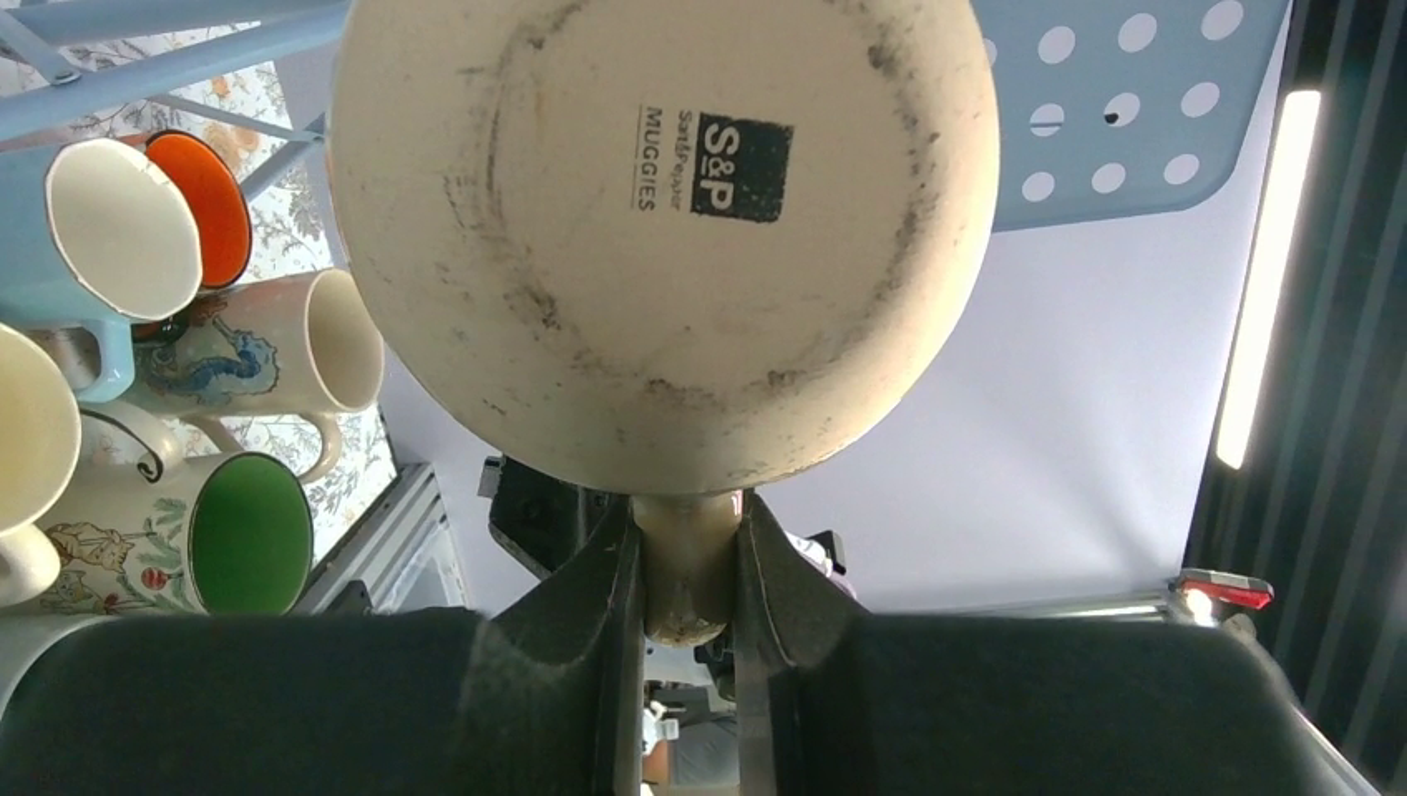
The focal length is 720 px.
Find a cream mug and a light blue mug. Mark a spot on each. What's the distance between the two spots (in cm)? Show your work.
Cream mug: at (42, 435), depth ≈ 31.3 cm
Light blue mug: at (100, 239), depth ≈ 33.6 cm
Offset in the image plane ≈ 9.2 cm
Depth offset = 33.6 − 31.3 = 2.3 cm
Distance = √(offset in the image plane² + depth offset²) = √(9.2² + 2.3²) = 9.5 cm
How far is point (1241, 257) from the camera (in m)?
0.756
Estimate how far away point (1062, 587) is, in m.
0.936
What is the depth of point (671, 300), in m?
0.086
